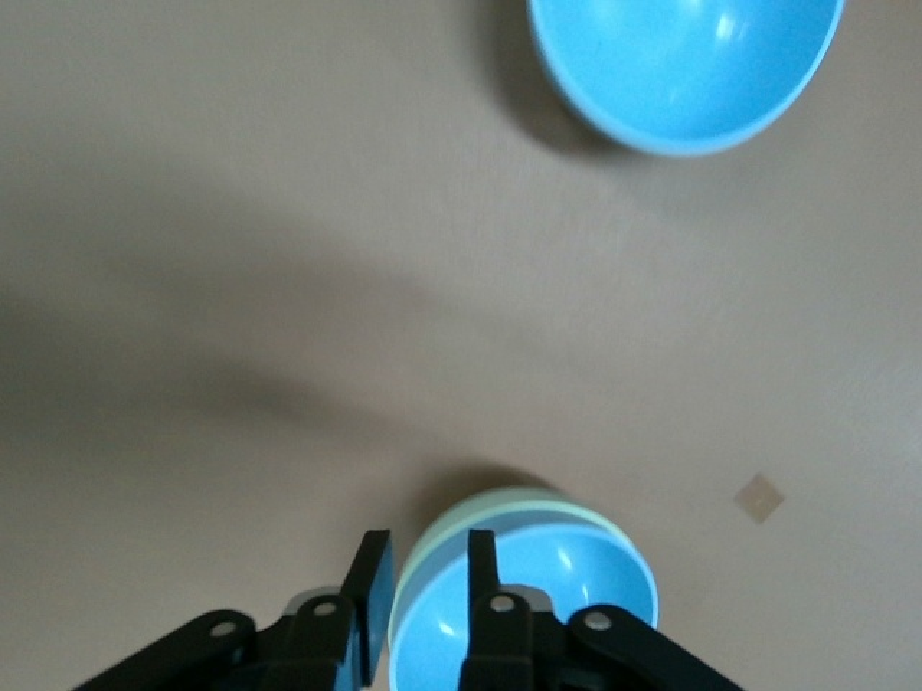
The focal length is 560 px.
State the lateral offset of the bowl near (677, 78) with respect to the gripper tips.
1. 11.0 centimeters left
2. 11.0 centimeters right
2
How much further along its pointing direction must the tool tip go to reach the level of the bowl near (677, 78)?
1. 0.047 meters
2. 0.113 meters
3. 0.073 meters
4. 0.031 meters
2
